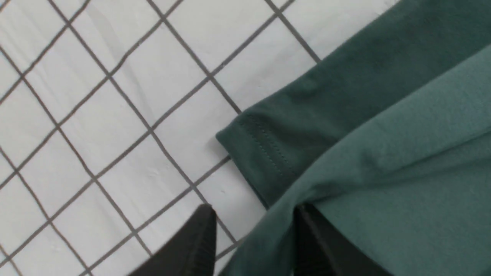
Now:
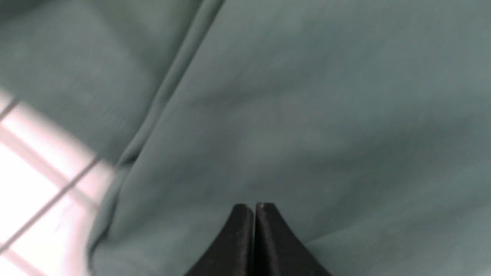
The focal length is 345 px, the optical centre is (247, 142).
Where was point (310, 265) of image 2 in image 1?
on the gripper
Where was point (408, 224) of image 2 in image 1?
out of view
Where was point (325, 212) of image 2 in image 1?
out of view
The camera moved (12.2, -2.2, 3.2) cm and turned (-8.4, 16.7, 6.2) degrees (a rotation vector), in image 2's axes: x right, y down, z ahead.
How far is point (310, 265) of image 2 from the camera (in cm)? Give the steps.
Match in image 1: it moves with the camera, so can't triangulate
Depth by eye ≈ 7.8 cm
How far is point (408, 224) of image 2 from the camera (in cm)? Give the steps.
Match in image 1: out of view, so can't triangulate
Depth by eye ≈ 16.1 cm
